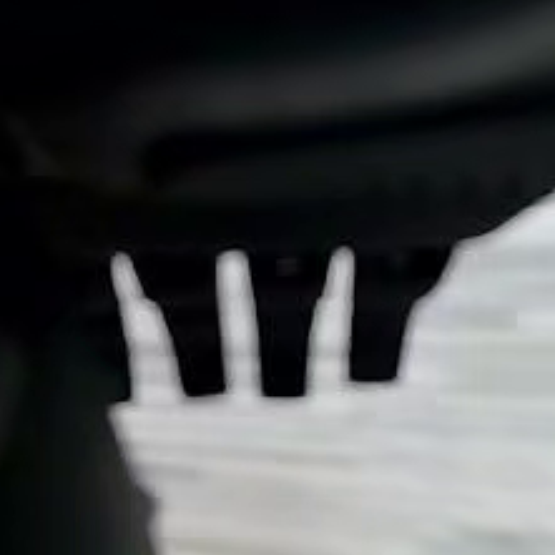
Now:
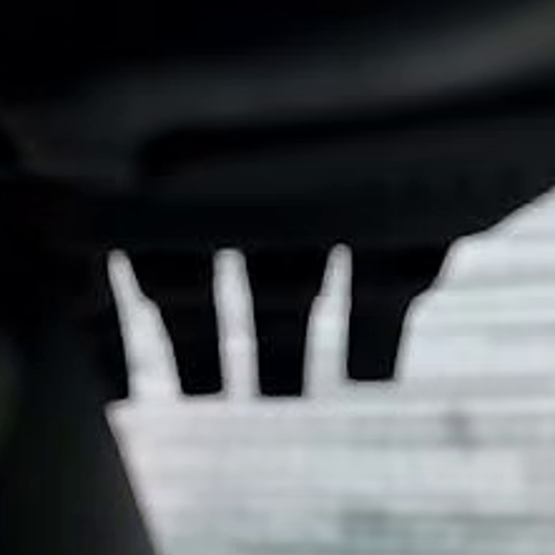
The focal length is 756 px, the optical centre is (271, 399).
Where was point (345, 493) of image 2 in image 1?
out of view
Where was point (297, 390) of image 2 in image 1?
on the gripper
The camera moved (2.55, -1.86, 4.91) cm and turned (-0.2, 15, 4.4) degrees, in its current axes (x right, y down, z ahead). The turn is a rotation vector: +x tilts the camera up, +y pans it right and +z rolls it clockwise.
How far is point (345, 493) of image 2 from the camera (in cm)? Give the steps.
Same point in image 1: out of view, so can't triangulate
Depth by eye ≈ 61.4 cm
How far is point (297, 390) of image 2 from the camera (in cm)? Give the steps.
Same point in image 1: it moves with the camera, so can't triangulate
Depth by eye ≈ 14.7 cm
